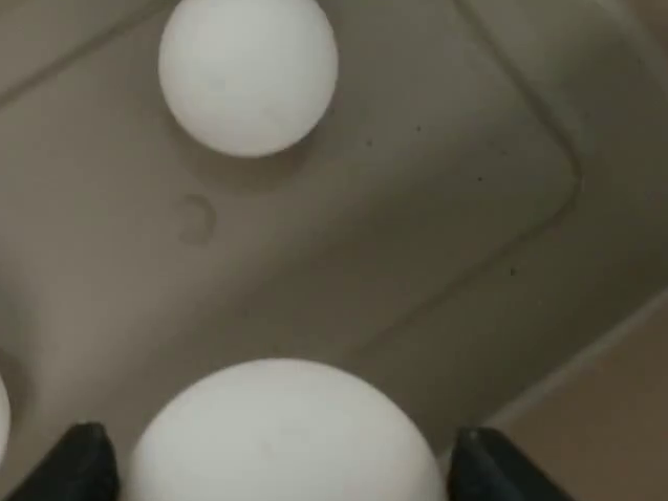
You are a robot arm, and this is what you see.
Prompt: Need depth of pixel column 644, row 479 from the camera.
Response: Roughly 0.178 m

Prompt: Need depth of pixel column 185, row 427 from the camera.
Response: Roughly 0.106 m

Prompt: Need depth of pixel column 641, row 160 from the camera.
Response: Roughly 0.244 m

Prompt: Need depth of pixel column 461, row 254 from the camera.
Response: Roughly 0.234 m

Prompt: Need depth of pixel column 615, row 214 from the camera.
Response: Roughly 0.241 m

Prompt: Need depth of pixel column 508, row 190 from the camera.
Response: Roughly 0.238 m

